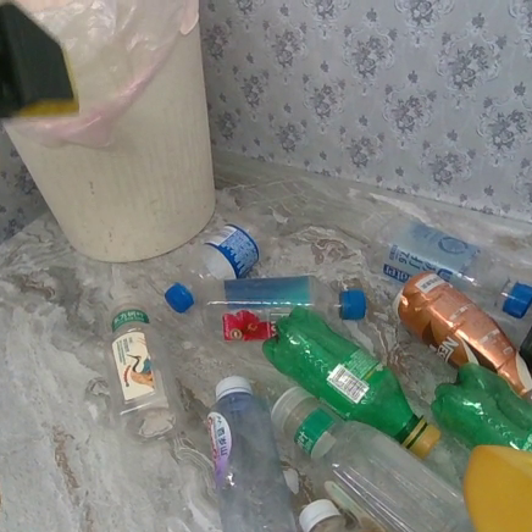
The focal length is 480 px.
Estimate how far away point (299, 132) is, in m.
0.710
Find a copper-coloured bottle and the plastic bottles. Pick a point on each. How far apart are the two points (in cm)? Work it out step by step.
Copper-coloured bottle: at (456, 327), depth ≈ 41.6 cm
Plastic bottles: at (341, 372), depth ≈ 39.3 cm
Gap in the image plane ≈ 11.4 cm
Depth gap = 41.6 − 39.3 = 2.3 cm
Total distance = √(gap in the image plane² + depth gap²) = √(11.4² + 2.3²) = 11.6 cm
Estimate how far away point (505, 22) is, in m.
0.483
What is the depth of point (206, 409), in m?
0.453
